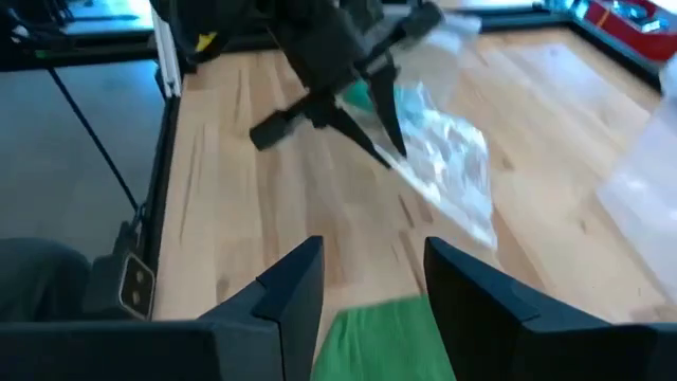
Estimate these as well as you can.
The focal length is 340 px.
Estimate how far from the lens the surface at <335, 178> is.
approximately 39.4 centimeters
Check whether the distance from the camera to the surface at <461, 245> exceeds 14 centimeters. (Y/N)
Y
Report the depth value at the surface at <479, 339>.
approximately 7.2 centimeters
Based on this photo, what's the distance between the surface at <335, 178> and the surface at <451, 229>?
approximately 13.8 centimeters
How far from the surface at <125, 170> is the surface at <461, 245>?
approximately 142.7 centimeters
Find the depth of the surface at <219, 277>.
approximately 30.9 centimeters
